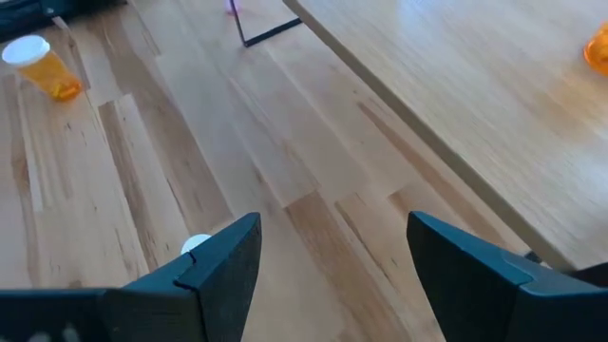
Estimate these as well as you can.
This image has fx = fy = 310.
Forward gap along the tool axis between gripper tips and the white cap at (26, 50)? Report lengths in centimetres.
approx. 27.2 cm
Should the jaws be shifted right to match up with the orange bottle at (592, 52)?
yes
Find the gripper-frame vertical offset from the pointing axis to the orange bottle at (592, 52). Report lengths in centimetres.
5.8 cm up
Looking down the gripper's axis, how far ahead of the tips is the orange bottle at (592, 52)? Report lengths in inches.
approx. 3.3 in
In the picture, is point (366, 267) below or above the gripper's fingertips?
below
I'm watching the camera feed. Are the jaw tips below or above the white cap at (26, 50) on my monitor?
below
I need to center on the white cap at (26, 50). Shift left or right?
left
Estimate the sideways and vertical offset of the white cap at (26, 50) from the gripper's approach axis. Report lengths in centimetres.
33.2 cm left and 6.3 cm up
